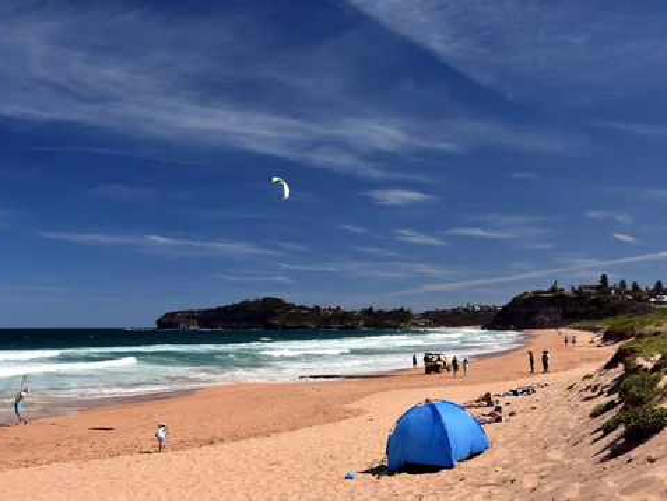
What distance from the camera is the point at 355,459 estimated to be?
12.6 meters

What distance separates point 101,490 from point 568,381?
14280mm

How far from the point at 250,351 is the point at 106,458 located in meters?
51.7

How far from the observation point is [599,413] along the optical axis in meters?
10.8

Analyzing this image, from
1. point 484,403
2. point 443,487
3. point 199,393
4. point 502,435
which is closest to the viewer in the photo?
point 443,487

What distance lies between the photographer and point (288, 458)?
13.3 metres

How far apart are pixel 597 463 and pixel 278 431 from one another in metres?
11.0

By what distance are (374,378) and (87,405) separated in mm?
15820

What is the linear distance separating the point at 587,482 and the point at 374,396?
1701cm

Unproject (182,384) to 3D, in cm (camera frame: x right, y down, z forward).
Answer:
(-822, 729, 3268)

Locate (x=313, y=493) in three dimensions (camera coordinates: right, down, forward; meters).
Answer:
(-0.33, 4.16, 10.26)

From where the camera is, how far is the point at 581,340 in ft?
217

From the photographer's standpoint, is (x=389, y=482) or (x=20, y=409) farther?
(x=20, y=409)

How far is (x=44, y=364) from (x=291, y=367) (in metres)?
19.4

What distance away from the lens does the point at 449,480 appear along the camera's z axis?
31.8 feet

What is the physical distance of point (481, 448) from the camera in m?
11.1

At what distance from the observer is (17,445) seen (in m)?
16.5

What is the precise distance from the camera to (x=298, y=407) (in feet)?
73.5

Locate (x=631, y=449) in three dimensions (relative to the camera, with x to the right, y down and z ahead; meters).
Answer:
(3.96, 2.65, 7.91)

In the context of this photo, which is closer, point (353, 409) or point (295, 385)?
point (353, 409)

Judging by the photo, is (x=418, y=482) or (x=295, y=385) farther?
(x=295, y=385)

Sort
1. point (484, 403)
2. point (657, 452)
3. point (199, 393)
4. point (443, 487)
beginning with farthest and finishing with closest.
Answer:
point (199, 393)
point (484, 403)
point (443, 487)
point (657, 452)

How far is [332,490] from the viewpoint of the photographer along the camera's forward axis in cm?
1033
